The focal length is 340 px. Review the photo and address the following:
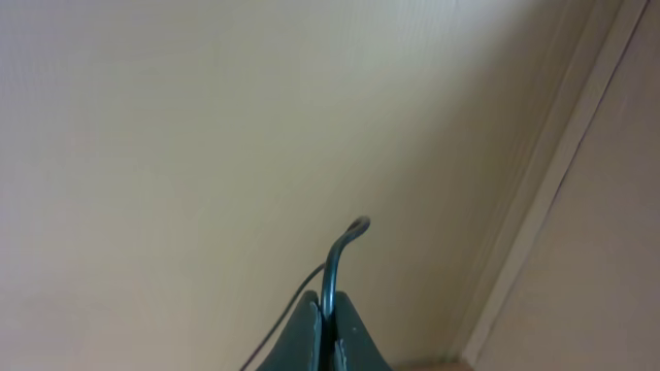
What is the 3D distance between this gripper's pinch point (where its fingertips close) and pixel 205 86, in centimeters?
29.8

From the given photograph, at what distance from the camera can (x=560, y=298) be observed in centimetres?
43.8

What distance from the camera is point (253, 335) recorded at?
19.81 inches

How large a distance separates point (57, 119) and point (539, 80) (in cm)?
53.9

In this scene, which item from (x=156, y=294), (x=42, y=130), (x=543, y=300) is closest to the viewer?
(x=42, y=130)

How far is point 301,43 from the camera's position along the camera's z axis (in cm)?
33.5

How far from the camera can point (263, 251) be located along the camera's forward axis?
440 millimetres

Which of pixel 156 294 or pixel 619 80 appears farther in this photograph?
pixel 156 294

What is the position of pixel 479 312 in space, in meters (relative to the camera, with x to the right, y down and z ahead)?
(0.267, 0.225, 0.583)

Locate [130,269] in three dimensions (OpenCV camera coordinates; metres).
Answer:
(-0.241, 0.104, 0.407)

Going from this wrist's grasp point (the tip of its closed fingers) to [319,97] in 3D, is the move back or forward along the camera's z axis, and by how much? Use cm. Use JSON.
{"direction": "forward", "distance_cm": 27.1}

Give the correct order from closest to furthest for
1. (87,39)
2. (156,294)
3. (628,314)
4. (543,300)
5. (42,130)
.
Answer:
(87,39)
(42,130)
(628,314)
(156,294)
(543,300)

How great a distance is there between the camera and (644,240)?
13.53 inches

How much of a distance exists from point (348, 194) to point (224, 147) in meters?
0.162

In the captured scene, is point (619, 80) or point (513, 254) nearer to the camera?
point (619, 80)

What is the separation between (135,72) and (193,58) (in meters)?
0.055

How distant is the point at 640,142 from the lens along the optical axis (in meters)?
0.345

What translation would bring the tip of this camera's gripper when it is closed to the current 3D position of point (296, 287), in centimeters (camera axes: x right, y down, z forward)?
(-4.3, 11.2, 38.4)

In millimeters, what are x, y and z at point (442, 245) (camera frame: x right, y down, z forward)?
(175, 93, 504)

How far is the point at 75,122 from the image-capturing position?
0.321 metres

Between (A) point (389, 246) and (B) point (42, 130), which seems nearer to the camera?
(B) point (42, 130)

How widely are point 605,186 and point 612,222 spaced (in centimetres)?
4.1

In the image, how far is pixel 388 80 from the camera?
14.79 inches

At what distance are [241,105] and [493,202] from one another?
0.377 metres

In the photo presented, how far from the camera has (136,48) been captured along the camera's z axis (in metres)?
0.305

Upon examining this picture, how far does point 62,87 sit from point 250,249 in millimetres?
261

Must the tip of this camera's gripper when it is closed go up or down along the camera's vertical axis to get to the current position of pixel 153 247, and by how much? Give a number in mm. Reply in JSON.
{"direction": "down", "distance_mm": 42}
